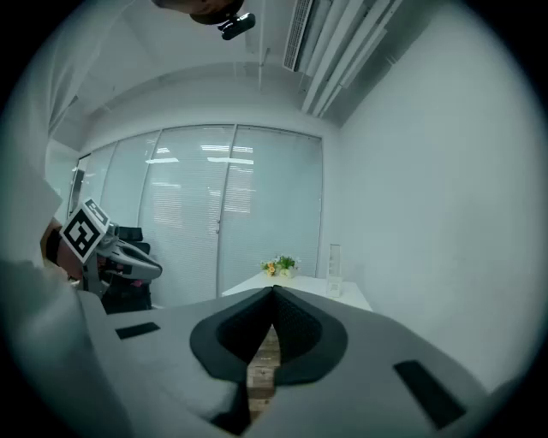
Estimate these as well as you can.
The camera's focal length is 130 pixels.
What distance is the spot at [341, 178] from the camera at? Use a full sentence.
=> The spot at [341, 178] appears at a camera distance of 1.48 metres.
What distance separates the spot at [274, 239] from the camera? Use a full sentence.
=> In this image, the depth of the spot at [274, 239] is roughly 1.35 metres.
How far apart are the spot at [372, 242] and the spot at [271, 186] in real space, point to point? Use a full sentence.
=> The spot at [372, 242] and the spot at [271, 186] sit about 1.13 metres from each other.
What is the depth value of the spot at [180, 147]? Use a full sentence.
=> The estimated depth of the spot at [180, 147] from the camera is 1.30 metres.
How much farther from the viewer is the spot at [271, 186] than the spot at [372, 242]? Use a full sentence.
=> Behind the spot at [372, 242], at a greater camera distance, sits the spot at [271, 186], by 0.47 metres.
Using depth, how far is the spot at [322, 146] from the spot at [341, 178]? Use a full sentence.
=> The spot at [341, 178] lies at a distance from the spot at [322, 146] of about 0.49 metres.
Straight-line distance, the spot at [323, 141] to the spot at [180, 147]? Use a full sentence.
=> The segment joining the spot at [323, 141] and the spot at [180, 147] has a length of 1.86 metres.
